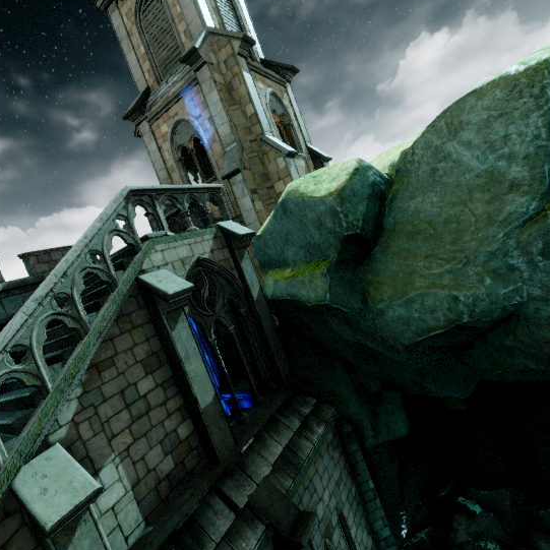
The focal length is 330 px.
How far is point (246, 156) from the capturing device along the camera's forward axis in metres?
13.4

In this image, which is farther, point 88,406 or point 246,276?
point 246,276

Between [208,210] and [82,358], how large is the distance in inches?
210

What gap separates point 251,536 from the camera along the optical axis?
6.39m

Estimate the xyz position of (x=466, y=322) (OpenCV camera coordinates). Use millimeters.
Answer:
(2491, 625, 4331)

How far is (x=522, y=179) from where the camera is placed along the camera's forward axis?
380 centimetres

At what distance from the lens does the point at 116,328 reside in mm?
6464

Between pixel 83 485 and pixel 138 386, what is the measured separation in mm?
2017

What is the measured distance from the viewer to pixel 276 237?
6.98m

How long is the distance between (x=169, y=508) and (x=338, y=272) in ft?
18.3

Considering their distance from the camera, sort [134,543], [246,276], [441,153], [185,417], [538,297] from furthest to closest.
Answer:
[246,276], [185,417], [134,543], [441,153], [538,297]

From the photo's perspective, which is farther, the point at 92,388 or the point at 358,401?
the point at 358,401

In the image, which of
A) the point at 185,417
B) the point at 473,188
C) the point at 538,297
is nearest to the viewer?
the point at 538,297

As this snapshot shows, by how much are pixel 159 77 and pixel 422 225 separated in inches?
609

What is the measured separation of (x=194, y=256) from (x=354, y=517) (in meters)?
9.06

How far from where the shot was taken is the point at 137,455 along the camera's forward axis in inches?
242

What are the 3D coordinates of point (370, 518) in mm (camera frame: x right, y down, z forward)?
(3028, 7777, 10430)

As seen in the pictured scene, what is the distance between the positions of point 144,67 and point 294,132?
25.7 feet

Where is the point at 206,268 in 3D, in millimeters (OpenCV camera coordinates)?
(-1908, -169, 8992)

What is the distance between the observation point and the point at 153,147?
1537 centimetres

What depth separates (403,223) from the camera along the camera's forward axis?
16.5ft

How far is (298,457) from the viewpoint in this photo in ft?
27.0

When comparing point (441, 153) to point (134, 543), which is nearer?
point (441, 153)
